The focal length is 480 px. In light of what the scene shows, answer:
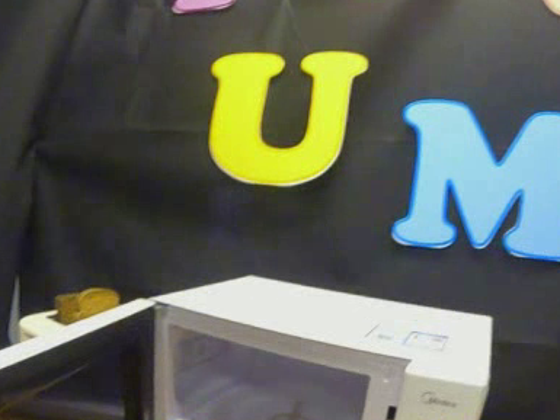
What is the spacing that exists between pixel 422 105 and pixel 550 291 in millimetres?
452

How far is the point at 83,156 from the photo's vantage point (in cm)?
107.8

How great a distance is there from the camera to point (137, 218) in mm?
1026

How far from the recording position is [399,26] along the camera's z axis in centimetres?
86.4

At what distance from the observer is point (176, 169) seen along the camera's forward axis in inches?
39.59

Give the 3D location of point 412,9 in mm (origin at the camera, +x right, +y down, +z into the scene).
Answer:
(266, -478, 858)

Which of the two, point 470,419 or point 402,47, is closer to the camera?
point 470,419

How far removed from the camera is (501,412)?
0.709 meters

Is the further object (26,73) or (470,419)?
(26,73)

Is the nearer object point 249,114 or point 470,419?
point 470,419

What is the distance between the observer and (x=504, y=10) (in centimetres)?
78.5

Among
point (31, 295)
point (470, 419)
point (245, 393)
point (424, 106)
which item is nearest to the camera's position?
point (470, 419)

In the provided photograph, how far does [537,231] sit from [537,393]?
335 mm

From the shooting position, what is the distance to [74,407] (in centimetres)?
39.7

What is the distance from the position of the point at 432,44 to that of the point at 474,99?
0.515 ft

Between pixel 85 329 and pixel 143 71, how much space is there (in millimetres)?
853

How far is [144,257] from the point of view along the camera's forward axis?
101.3cm

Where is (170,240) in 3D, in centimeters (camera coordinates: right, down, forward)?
(-24.0, 7.3, 99.7)

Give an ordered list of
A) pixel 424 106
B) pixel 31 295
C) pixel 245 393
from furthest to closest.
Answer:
pixel 31 295, pixel 424 106, pixel 245 393

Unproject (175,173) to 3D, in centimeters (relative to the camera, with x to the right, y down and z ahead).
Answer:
(-23.1, -9.3, 100.6)

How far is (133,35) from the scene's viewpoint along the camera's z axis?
3.628 ft

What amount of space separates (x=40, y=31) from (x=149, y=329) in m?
1.123

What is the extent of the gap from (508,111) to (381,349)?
588mm
